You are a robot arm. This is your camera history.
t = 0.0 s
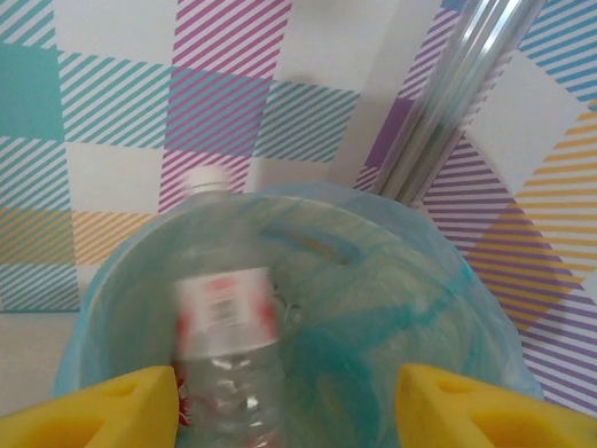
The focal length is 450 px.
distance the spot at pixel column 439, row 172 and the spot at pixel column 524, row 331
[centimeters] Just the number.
17.6
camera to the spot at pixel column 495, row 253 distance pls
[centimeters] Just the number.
39.7
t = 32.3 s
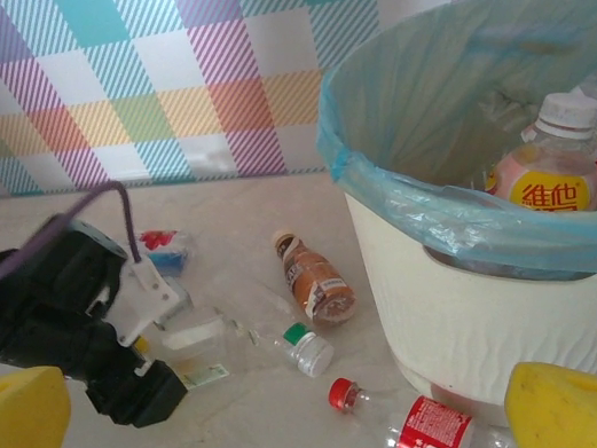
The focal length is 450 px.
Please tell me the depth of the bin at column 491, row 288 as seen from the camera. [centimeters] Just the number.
25.7
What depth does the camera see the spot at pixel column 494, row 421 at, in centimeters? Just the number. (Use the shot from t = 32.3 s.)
41.1
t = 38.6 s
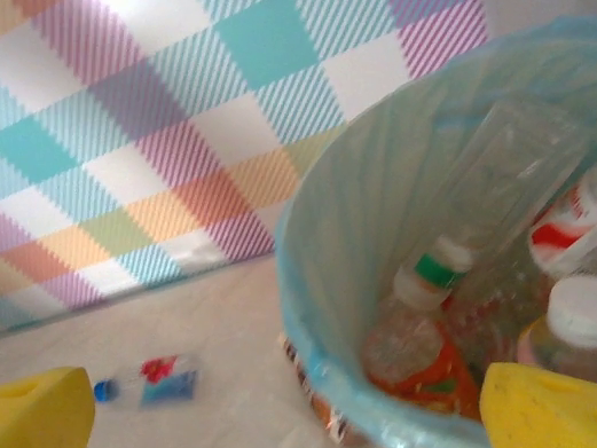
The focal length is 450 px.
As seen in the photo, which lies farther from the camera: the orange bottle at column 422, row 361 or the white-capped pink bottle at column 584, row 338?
orange bottle
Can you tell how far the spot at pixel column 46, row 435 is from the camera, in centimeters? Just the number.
7.5
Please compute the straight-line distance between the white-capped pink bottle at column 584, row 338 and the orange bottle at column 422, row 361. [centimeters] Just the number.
9.9
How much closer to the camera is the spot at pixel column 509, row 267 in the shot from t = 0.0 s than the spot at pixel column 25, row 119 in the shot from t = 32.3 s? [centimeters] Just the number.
38.9
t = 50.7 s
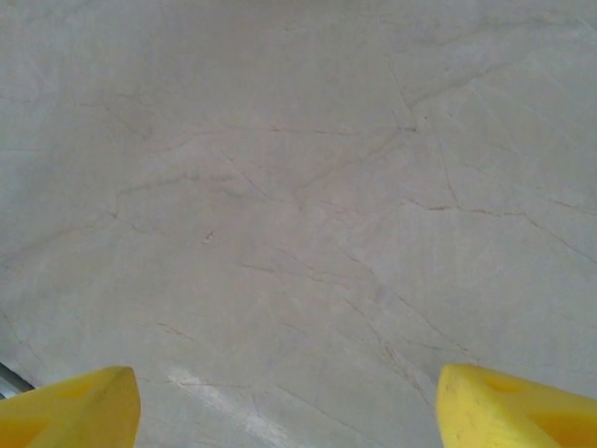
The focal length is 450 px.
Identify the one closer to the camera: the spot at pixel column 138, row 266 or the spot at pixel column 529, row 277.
spot at pixel column 529, row 277
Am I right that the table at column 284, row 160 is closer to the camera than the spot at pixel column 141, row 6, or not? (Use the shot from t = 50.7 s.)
Yes.
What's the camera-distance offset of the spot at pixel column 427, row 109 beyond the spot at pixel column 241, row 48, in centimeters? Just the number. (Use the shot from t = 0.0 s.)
7.2
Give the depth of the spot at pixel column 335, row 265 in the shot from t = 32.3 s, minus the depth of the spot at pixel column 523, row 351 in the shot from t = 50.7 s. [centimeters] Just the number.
34.6
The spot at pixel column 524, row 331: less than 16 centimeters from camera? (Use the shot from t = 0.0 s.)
No.
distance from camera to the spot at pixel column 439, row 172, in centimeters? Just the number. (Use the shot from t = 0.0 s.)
46.9
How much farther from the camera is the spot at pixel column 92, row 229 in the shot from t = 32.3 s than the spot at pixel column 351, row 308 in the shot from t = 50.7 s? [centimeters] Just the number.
9.1
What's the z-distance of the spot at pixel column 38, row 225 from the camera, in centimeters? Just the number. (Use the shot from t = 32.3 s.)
80.0
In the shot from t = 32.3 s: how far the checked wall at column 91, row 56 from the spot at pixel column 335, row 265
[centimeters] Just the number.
48.1
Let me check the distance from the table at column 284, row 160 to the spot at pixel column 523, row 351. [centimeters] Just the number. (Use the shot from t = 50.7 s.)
18.6
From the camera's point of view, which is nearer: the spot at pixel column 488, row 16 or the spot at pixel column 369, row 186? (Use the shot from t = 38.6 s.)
spot at pixel column 369, row 186
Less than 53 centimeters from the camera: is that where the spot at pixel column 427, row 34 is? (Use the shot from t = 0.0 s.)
Yes.
